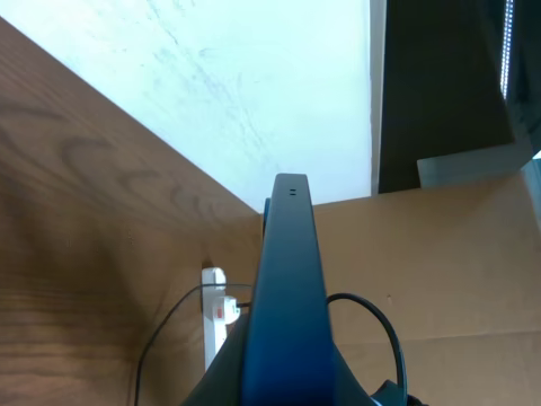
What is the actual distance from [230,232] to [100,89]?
498 millimetres

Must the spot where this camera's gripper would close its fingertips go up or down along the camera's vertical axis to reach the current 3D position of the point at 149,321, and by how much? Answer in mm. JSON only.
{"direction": "down", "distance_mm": 137}

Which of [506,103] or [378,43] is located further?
[506,103]

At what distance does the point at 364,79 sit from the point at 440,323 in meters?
0.701

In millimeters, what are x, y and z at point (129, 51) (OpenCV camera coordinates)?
(-162, -174, 422)

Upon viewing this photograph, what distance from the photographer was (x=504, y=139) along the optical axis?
89.4 cm

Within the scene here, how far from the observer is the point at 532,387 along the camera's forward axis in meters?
0.828

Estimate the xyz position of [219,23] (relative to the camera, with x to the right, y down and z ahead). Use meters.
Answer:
(-0.055, -0.192, 0.392)

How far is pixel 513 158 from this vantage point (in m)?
0.978

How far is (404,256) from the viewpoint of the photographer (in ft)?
3.273

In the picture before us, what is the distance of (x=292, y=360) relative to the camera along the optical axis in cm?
6.8

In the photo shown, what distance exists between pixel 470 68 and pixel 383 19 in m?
0.245

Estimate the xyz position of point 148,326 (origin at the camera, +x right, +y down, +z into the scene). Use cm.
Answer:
(-17.3, 17.5, 52.3)

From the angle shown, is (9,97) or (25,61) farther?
(25,61)

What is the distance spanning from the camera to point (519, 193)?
0.948m

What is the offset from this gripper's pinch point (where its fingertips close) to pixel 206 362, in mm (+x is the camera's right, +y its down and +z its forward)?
(-119, 261, 582)

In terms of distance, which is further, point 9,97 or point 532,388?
point 532,388

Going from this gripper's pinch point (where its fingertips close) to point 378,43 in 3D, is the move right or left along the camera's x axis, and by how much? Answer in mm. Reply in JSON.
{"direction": "right", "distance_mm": 134}

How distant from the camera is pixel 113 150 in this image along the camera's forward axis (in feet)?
1.660

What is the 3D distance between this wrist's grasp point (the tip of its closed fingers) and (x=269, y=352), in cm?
2.6

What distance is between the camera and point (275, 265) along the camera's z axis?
97mm

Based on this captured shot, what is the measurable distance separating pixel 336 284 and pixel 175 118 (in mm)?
672

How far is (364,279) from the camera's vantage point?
3.332 feet

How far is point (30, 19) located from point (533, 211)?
109.8cm

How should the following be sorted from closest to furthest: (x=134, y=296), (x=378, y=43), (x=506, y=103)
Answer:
(x=378, y=43) → (x=134, y=296) → (x=506, y=103)

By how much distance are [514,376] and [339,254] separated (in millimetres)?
508

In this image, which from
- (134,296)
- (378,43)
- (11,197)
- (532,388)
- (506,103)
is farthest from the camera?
(532,388)
